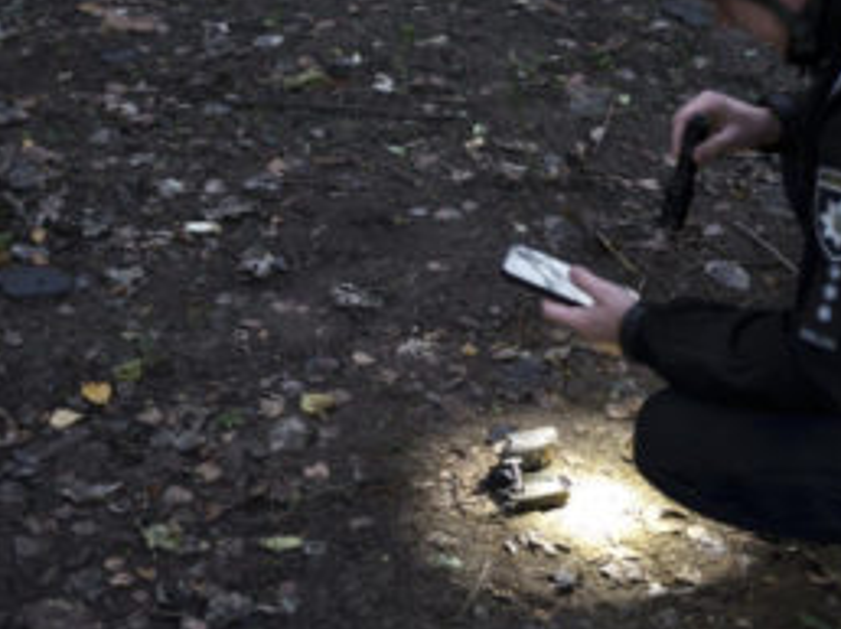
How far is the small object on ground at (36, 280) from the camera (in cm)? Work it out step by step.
Endpoints: (0, 282), (75, 282)
True size ≈ 24.2 cm
Size in the image = 75 - 0 = 75 px
Focal length ≈ 1430 px
Depth = focal length · true size / size in the image = 1430 · 24.2 / 75 = 461.4 cm
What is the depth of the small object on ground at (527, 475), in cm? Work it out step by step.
Endpoints: (482, 482), (570, 482)
True size ≈ 23.2 cm
Size in the image = 570 - 482 = 88 px
Depth = focal length · true size / size in the image = 1430 · 23.2 / 88 = 377.0 cm
